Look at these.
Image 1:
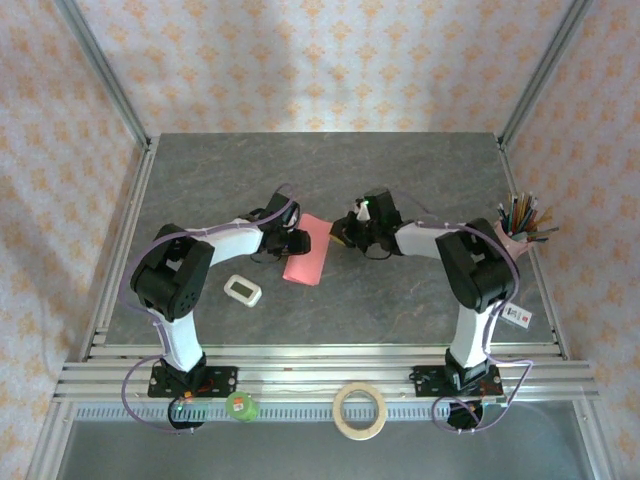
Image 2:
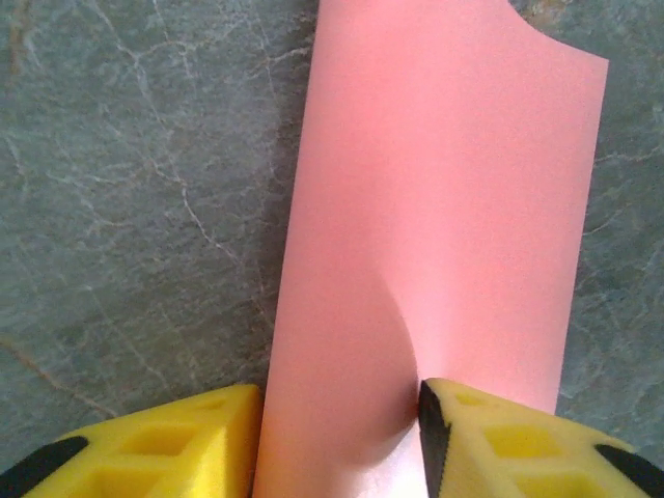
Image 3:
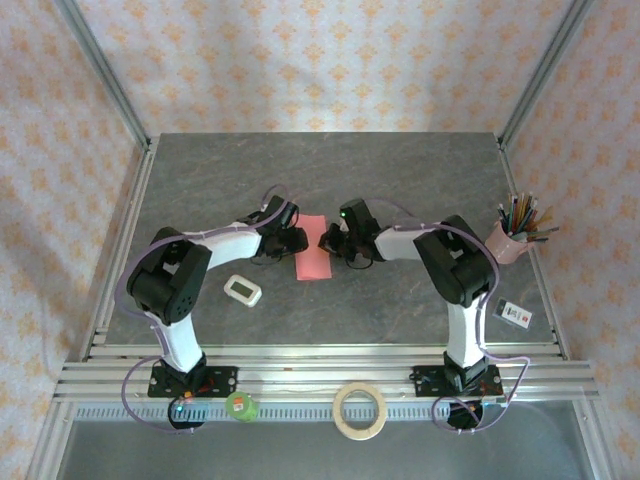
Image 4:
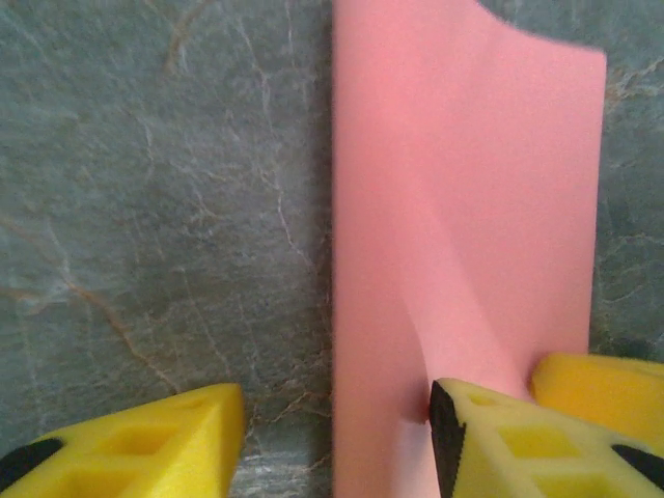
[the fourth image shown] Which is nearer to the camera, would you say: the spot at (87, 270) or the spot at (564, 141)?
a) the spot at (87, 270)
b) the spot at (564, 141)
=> a)
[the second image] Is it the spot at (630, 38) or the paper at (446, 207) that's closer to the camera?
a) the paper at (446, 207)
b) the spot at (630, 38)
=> a)
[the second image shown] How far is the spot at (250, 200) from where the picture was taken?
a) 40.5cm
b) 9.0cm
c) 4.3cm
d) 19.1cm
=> b)
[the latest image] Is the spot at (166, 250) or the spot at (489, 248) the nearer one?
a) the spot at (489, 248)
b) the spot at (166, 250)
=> b)
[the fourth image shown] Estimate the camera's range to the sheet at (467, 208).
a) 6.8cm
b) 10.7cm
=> b)
